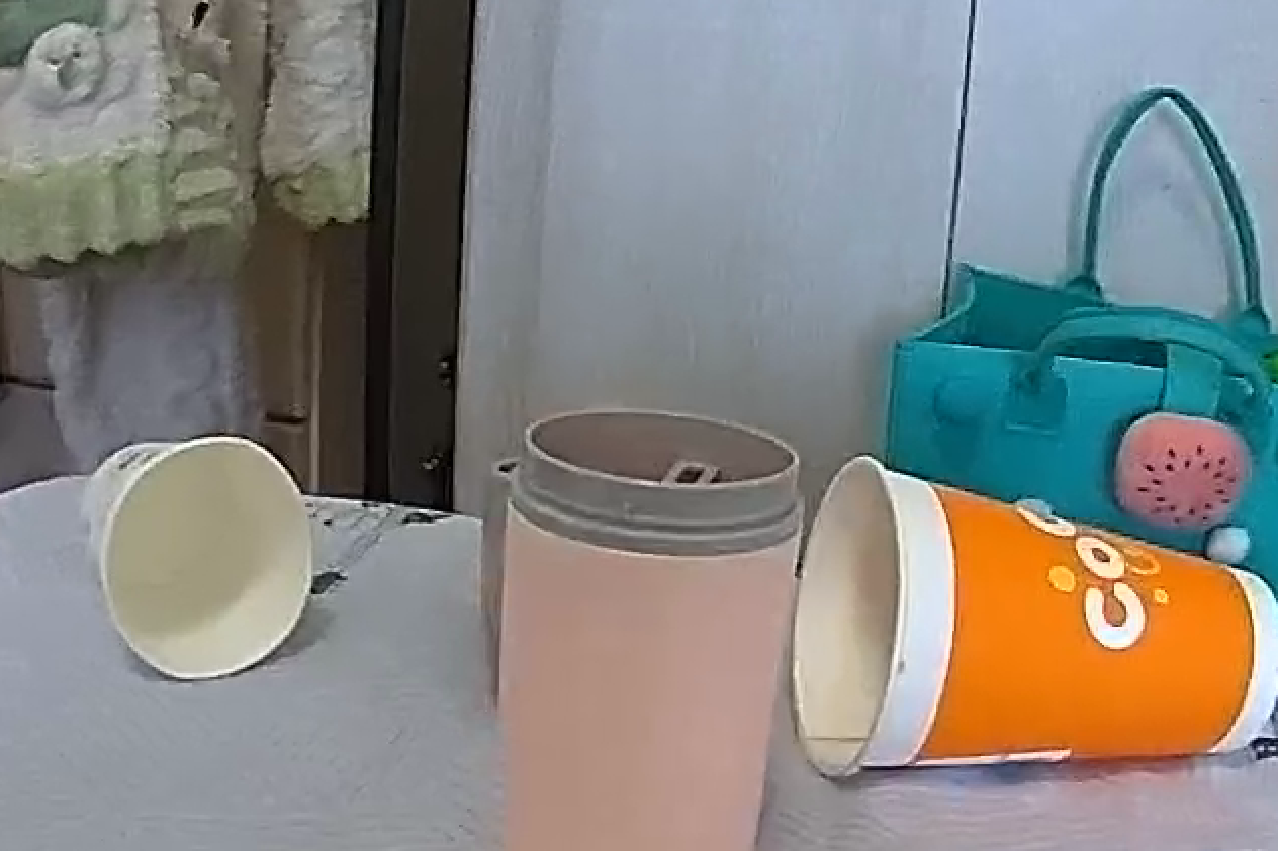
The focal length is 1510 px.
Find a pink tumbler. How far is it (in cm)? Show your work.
Pixel: (650, 562)
Edge pixels: (499, 670), (779, 697)
Size in the image = sqrt((779 - 499)^2 + (697 - 670)^2) = 281 px
Actual size ≈ 5.9 cm
Distance from the camera = focal length * actual size / size in the image = 1510 * 5.9 / 281 = 31.7 cm
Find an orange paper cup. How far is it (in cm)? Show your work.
Pixel: (963, 627)
Edge pixels: (1032, 505), (1046, 759)
Size in the image = sqrt((1046 - 1032)^2 + (759 - 505)^2) = 254 px
Actual size ≈ 7.1 cm
Distance from the camera = focal length * actual size / size in the image = 1510 * 7.1 / 254 = 42.2 cm
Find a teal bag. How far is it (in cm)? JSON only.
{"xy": [1020, 399], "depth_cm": 85.1}
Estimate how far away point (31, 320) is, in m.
1.325
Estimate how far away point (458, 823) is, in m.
0.375
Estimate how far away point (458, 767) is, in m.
0.406
